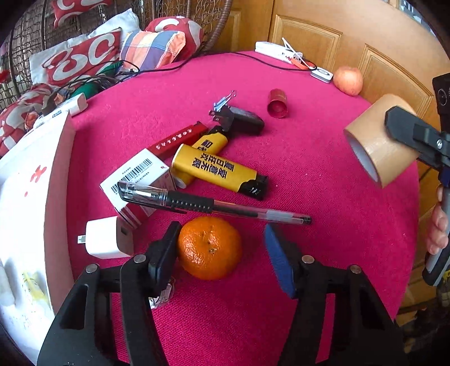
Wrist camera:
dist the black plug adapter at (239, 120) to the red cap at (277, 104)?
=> 8.6 cm.
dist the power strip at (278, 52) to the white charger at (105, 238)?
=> 60.0 cm.
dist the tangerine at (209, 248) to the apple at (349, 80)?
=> 47.4 cm.
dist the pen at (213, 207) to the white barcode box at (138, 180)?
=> 5.6 cm.
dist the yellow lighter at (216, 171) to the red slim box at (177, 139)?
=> 6.2 cm.
